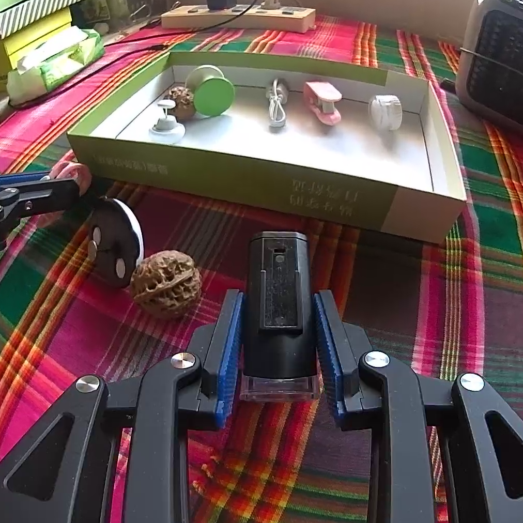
1. Does the loose walnut measure less than 1 cm from side to side?
No.
2. Hey, which is nearer the camera, the black disc or the box?
black disc
3. Quick one: depth of the loose walnut, in centimeters? Roughly is fine.
12
4. Find the depth of the green tissue pack. Measure in centimeters. Roughly is fine.
29
5. Find the depth of the small heater. Measure in centimeters. Roughly is fine.
20
